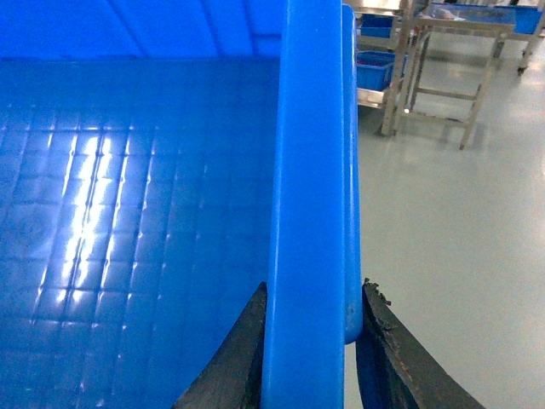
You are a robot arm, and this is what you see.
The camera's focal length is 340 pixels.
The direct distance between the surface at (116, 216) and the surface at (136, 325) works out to 7.8 cm.
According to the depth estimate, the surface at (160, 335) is 21.8 cm from the camera.
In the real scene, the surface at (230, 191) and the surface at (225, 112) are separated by 6.4 cm, point to point.
